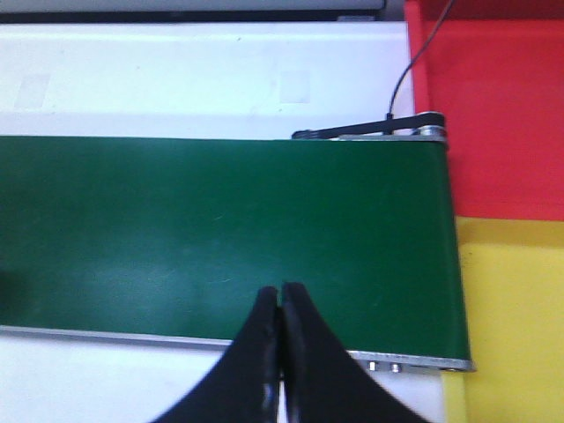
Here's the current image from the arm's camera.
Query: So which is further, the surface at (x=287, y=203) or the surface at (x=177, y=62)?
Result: The surface at (x=177, y=62).
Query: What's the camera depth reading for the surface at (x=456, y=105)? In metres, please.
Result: 0.404 m.
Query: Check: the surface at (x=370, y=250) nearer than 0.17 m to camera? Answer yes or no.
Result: No.
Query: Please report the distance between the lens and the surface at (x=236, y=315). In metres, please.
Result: 0.277 m.
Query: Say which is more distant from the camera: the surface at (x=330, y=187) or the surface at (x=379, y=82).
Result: The surface at (x=379, y=82).
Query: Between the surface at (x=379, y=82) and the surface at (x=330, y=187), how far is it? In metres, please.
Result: 0.170 m.
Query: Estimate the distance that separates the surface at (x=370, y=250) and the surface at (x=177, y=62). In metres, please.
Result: 0.300 m.
